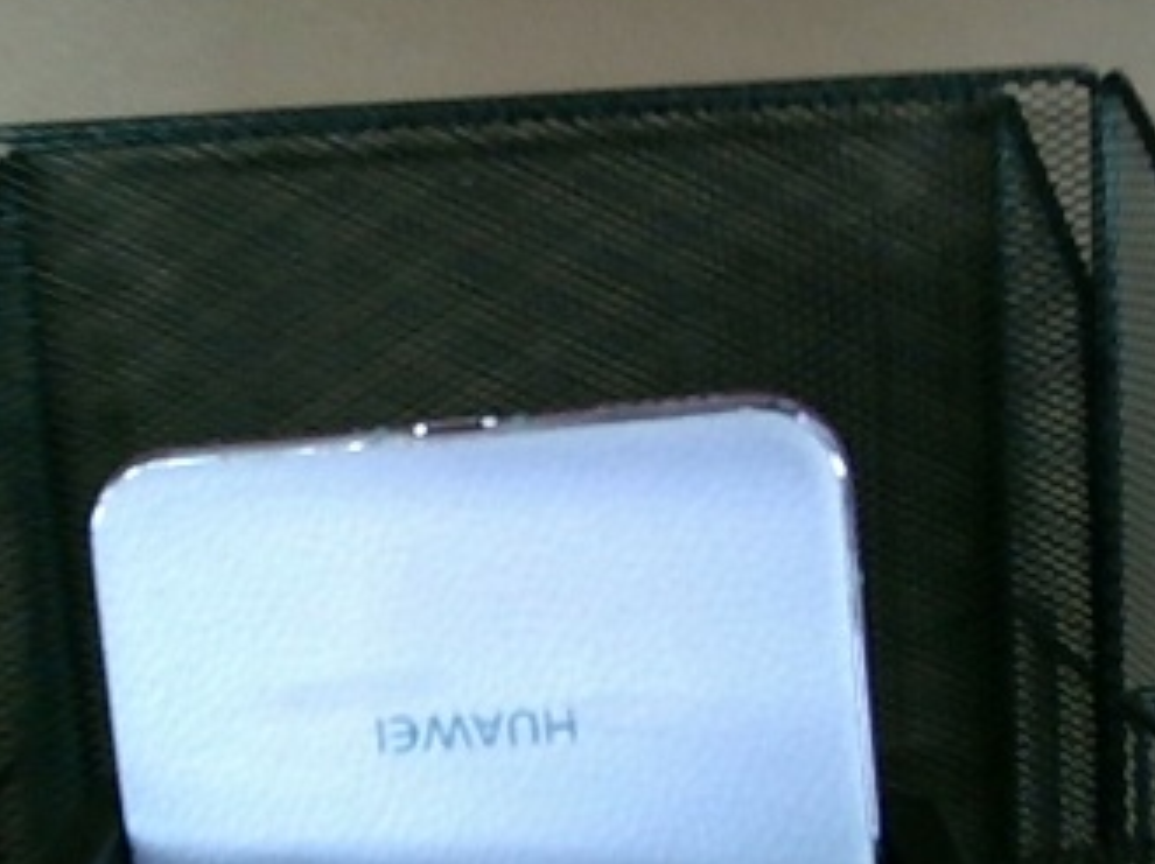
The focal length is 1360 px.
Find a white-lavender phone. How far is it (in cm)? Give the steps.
Position in the image: (491, 708)
Edge pixels: (135, 847), (873, 776)
Size in pixels = sqrt((873 - 135)**2 + (847 - 776)**2) = 741 px
Physical size ~ 7.4 cm
Depth = focal length * physical size / size in pixels = 1360 * 7.4 / 741 = 13.6 cm
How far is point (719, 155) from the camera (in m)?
0.335
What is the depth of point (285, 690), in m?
0.134
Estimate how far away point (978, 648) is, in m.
0.357
